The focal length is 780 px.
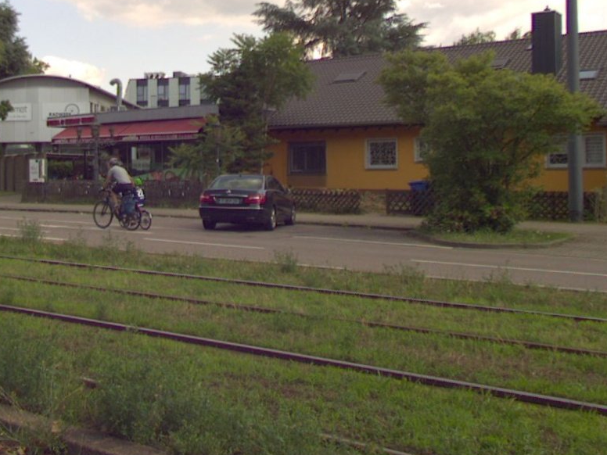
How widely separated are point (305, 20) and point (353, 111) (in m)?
29.1

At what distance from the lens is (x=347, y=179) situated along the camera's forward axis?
35.0 meters

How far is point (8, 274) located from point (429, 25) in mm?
59802

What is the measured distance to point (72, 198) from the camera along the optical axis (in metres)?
32.7

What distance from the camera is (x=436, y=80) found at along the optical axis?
18519 millimetres

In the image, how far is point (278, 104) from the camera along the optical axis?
110ft

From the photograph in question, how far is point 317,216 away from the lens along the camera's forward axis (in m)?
26.7

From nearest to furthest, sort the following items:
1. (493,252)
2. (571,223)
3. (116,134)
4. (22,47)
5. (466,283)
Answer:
(466,283) < (493,252) < (571,223) < (116,134) < (22,47)

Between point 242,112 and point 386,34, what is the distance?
114 feet

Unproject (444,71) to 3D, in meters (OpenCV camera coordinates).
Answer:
(3.48, -3.82, 20.27)

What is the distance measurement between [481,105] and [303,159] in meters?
18.1

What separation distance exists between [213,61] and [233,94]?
1.71 meters

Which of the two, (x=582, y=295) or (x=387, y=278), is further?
(x=387, y=278)

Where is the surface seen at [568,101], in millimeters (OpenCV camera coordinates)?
(5465, -2637, 17568)

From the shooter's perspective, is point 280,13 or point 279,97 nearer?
point 279,97

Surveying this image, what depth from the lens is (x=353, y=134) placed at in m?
34.7

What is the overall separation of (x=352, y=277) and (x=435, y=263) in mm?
3861

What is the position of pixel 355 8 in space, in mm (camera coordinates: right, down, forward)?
(4011, -16376, 60548)

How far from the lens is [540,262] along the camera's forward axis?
1450 centimetres

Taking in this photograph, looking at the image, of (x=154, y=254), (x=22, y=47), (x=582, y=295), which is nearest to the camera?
(x=582, y=295)

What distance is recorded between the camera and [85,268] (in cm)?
1122

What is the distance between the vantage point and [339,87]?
39023mm

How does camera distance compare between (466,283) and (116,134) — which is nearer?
(466,283)
